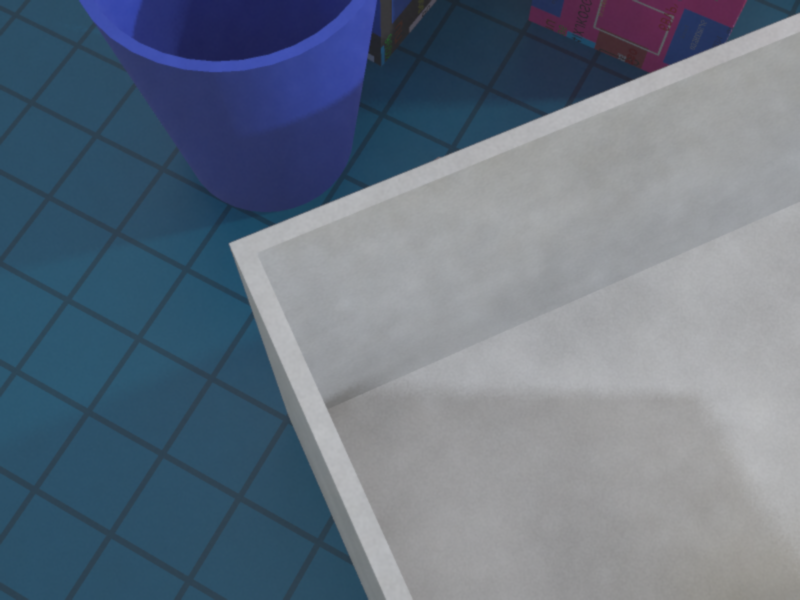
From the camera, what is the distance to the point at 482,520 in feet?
0.97

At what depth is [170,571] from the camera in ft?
0.96

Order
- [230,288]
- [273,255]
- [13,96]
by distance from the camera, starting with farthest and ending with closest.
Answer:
[13,96], [230,288], [273,255]

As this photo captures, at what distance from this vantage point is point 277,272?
0.21 metres

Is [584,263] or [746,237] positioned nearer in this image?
[584,263]

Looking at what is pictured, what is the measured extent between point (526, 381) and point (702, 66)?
4.86 inches

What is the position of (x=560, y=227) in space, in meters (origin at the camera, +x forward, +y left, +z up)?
(0.258, -0.040, 0.018)

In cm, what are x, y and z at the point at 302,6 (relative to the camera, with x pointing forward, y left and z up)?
(32.2, 3.1, 9.2)

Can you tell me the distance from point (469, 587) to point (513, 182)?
0.410ft

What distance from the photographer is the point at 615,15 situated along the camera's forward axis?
340 millimetres

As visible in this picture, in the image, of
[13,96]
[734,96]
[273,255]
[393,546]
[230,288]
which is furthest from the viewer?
[13,96]

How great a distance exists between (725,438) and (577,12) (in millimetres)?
149

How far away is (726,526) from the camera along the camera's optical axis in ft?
0.96

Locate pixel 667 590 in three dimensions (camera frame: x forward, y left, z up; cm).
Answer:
(28.7, -7.5, -8.1)

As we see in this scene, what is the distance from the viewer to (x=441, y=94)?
0.35 metres

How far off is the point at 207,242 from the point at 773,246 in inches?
7.14

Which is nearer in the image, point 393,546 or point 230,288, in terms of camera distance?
point 393,546

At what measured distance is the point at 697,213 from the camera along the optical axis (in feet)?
0.98

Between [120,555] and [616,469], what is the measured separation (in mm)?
145

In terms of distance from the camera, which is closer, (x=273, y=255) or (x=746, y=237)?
(x=273, y=255)

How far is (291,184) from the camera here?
31.6 centimetres

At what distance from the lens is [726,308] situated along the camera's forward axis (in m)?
0.32

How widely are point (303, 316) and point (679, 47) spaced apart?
176 mm
